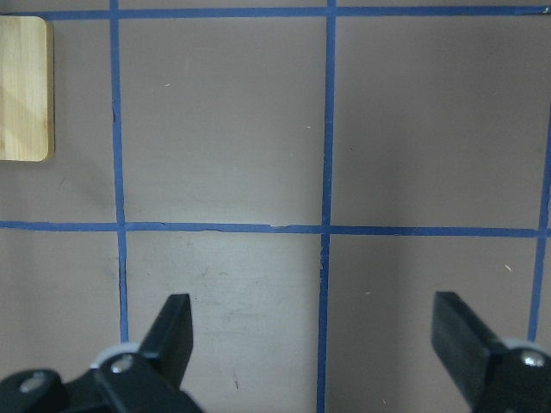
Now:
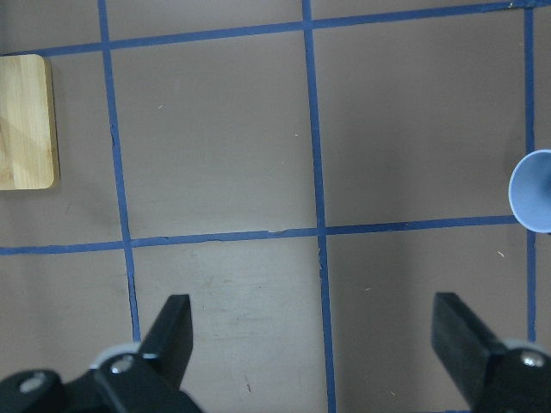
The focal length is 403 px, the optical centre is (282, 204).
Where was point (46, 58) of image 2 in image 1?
[48, 22]
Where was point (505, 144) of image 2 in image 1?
[524, 155]
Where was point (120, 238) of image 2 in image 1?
[114, 220]
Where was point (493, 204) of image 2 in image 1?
[504, 216]
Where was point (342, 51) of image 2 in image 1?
[364, 43]
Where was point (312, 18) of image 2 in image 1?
[337, 4]
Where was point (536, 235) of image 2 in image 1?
[546, 251]
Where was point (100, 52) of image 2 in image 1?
[107, 21]
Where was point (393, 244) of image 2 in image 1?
[399, 249]
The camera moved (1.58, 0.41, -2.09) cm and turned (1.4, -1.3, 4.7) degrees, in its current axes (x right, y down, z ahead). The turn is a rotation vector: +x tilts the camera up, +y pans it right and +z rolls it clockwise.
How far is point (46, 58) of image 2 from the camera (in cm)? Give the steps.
In image 1: (48, 22)
Lens distortion: small
Corrected for the turn = (48, 22) rotated by (-1.4, 1.3, -4.7) degrees = (49, 55)
Disparity in x = 49 - 46 = 3 px, too small to triangulate
Depth ≈ 47.4 cm
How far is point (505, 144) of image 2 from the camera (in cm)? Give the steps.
In image 1: (524, 155)
Lens distortion: small
Corrected for the turn = (524, 155) rotated by (-1.4, 1.3, -4.7) degrees = (531, 144)
Disparity in x = 531 - 505 = 26 px
Pixels from centre = 531 - 282 = 249 px
Depth = (focal length × move right - pixels from centre × move ahead) / disparity = (403 × 1.58 - 249 × (-2.09)) / 26 = (636.74 - (-520.41)) / 26 = 1157.15 / 26 = 44.5 cm
